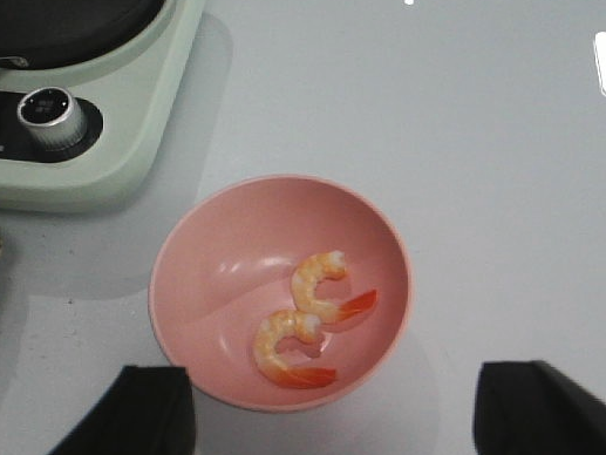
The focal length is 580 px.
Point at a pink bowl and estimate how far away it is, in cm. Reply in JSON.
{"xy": [225, 264], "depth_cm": 33.9}
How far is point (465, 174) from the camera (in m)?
0.403
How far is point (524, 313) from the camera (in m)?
0.350
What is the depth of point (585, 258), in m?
0.369
